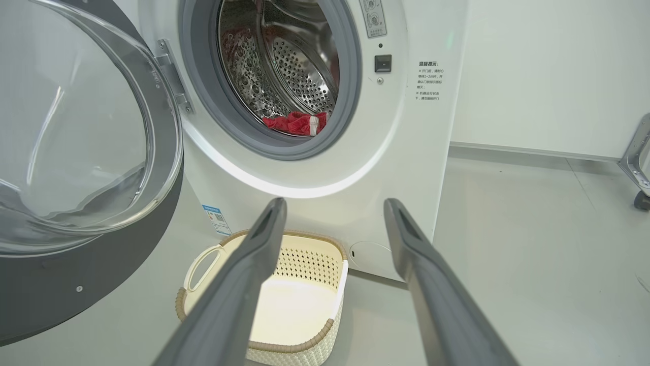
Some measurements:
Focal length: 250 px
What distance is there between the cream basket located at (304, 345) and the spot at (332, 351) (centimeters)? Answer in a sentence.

The vector from the cream basket located at (304, 345) to the spot at (332, 351) has a length of 13.0 centimeters.

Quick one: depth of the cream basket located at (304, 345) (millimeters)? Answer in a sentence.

Seen from the camera, the cream basket located at (304, 345) lies at a depth of 378 millimeters.

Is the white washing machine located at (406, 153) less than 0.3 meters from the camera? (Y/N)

N.

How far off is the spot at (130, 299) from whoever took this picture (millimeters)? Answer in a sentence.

The range from the camera to the spot at (130, 299) is 614 millimeters.

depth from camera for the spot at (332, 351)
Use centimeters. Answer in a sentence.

In this image, the depth of the spot at (332, 351) is roughly 47.9 centimeters.

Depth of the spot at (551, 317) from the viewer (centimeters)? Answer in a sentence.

The z-distance from the camera to the spot at (551, 317) is 46.5 centimeters.

